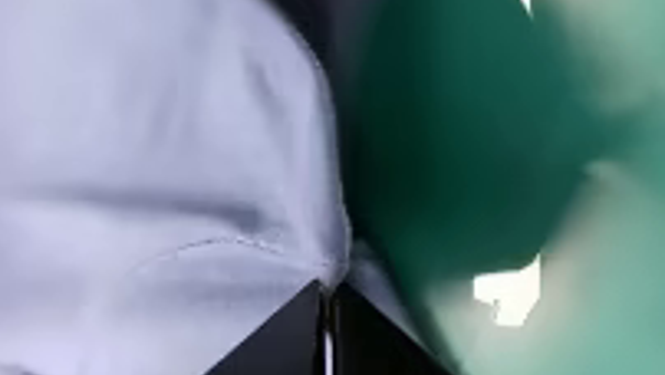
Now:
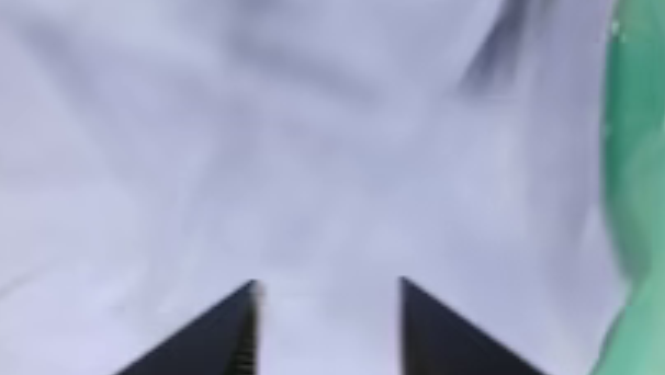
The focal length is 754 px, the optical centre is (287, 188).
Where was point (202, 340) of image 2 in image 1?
on the gripper
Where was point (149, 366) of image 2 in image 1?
on the gripper
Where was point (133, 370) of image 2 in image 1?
on the gripper
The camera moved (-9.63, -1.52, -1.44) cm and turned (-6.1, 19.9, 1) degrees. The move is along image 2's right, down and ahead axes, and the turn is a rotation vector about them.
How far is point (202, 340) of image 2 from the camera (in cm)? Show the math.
Match in image 1: it moves with the camera, so can't triangulate
Estimated depth ≈ 13.3 cm
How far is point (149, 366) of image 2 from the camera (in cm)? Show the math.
Match in image 1: it moves with the camera, so can't triangulate
Estimated depth ≈ 12.2 cm
